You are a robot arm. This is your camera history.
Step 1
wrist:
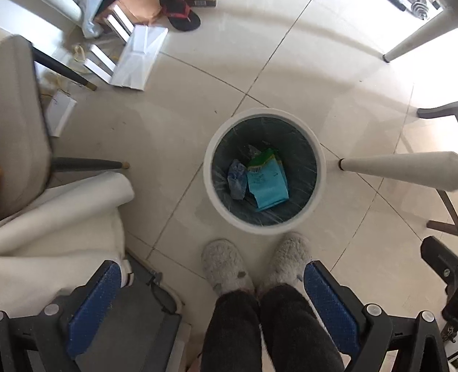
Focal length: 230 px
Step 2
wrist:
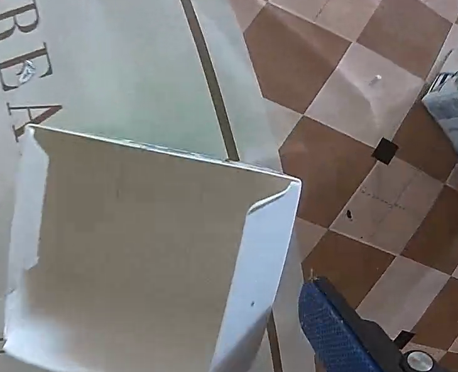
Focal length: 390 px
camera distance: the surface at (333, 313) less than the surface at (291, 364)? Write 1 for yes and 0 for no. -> 1
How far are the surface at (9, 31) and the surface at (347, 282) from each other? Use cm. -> Just about 23 cm.
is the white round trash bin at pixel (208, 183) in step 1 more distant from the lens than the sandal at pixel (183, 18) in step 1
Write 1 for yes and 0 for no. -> 0
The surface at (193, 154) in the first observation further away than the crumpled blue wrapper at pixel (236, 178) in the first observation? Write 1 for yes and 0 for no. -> 1
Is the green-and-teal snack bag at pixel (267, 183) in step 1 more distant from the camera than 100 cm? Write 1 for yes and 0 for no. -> 0
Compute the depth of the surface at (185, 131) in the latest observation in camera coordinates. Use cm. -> The camera is 18 cm from the surface at (185, 131) in the latest observation.
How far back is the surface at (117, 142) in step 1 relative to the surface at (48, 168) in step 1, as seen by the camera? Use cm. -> It's 39 cm farther away.
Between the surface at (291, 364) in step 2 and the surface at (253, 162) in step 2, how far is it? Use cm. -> It comes to 12 cm.
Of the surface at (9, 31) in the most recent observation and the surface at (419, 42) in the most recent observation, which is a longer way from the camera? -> the surface at (419, 42) in the most recent observation
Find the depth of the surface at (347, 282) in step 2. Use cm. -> It's 21 cm away.
